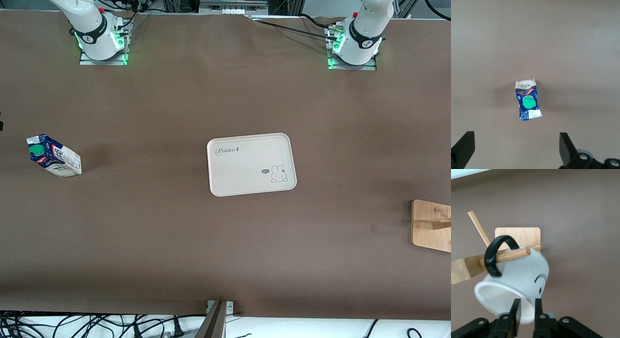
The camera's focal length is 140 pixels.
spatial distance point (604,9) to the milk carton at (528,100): 0.437 m
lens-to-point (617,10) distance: 0.533 m
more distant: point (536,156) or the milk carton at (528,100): point (536,156)
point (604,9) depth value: 0.528 m
